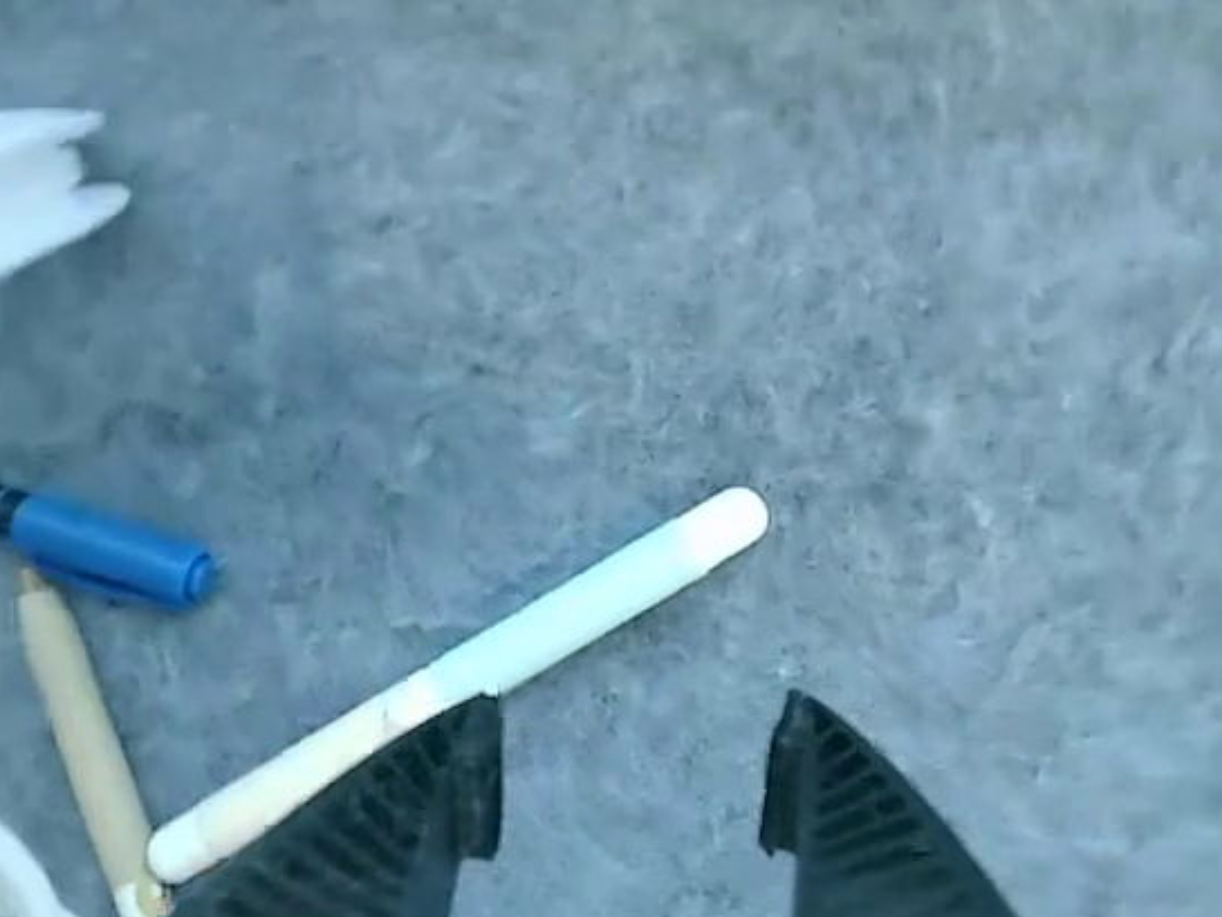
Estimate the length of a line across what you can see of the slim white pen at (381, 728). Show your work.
Actual size: about 14.7 cm
Edges: (151, 866), (762, 503)
Apparent size = sqrt((762 - 151)^2 + (866 - 503)^2) = 711 px
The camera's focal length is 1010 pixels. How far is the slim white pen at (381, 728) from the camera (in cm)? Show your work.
Distance from the camera = focal length * actual size / apparent size = 1010 * 14.7 / 711 = 20.9 cm
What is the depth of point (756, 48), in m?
0.20
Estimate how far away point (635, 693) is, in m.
0.20
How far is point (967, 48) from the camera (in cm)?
19.2
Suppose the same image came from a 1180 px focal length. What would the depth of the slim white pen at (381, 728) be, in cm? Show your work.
Distance from the camera = focal length * actual size / apparent size = 1180 * 14.7 / 711 = 24.4 cm
